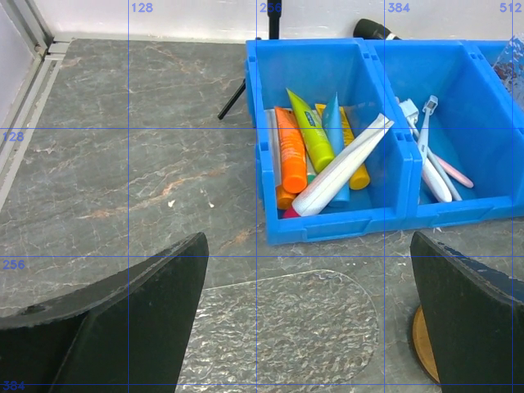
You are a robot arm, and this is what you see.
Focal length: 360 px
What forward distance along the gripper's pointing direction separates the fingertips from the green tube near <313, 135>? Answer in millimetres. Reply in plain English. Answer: The along-axis distance from the fingertips to the green tube near <313, 135> works out to 249 mm.
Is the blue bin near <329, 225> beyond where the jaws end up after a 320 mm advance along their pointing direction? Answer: No.
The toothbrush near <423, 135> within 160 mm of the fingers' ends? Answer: No.
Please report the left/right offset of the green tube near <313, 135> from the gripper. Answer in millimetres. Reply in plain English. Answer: Laterally, the green tube near <313, 135> lies away from the gripper tips by 3 mm to the right.
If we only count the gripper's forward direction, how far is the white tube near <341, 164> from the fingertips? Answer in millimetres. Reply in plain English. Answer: Along where the gripper points, the separation between its tips and the white tube near <341, 164> is 188 mm.
